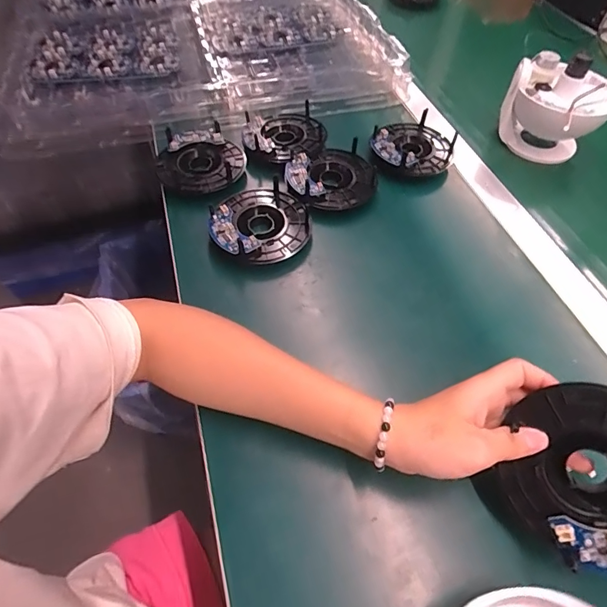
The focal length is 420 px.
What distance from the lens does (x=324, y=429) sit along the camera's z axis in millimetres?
286

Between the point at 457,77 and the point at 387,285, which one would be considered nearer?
the point at 387,285

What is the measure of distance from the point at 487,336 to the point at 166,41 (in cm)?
59.6

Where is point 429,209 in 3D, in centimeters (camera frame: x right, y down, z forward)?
(14.8, -11.1, 47.6)

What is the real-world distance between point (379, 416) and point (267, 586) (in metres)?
0.127

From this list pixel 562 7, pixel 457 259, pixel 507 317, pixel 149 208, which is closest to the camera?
pixel 507 317

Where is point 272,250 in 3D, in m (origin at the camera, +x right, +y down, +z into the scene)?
(-0.030, -0.053, 0.406)

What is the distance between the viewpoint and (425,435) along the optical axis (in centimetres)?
25.3

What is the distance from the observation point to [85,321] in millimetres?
274

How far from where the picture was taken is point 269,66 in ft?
1.930

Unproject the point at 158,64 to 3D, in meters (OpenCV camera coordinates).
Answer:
(-0.195, -0.323, 0.547)

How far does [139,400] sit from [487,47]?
1.455m

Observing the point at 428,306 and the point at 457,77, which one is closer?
the point at 428,306

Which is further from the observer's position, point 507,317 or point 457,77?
point 457,77

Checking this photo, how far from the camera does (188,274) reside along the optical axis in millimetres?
425

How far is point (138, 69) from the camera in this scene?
566 mm

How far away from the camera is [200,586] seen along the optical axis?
0.474 meters

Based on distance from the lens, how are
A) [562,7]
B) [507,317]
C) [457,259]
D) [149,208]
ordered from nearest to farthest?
[507,317]
[457,259]
[562,7]
[149,208]

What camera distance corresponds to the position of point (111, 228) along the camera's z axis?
1043 mm

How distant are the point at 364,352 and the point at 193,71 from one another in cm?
45.1

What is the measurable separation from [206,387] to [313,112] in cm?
41.2

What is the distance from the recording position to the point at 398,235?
44.1 cm

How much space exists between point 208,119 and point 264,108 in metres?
0.078
